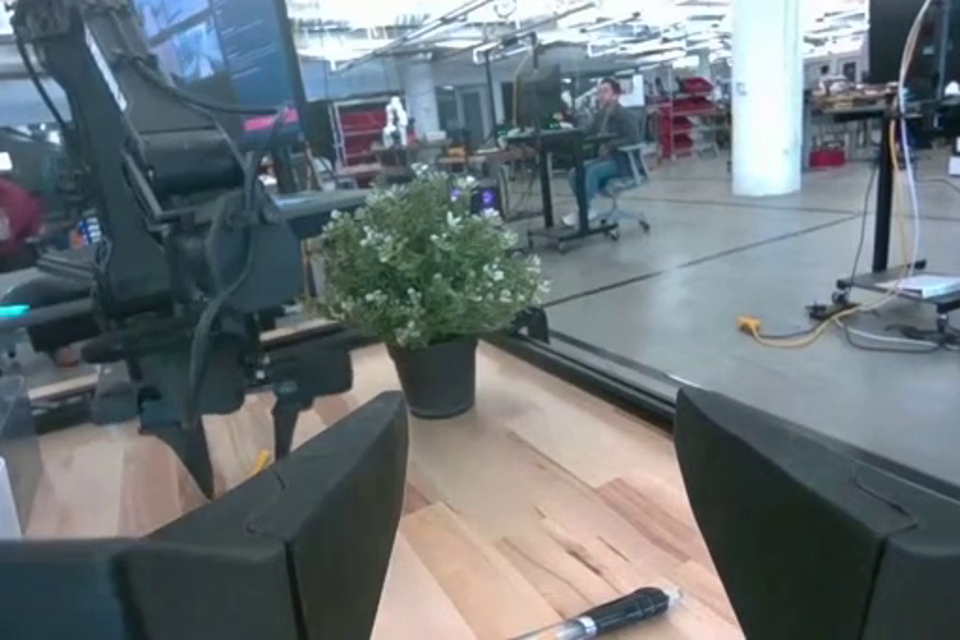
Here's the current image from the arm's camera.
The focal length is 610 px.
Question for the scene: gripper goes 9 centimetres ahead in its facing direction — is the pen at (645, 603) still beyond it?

yes

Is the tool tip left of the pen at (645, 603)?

yes

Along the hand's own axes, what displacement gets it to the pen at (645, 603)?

7.4 centimetres to the right, 20.0 centimetres down, 14.4 centimetres forward

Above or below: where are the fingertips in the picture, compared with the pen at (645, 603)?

above

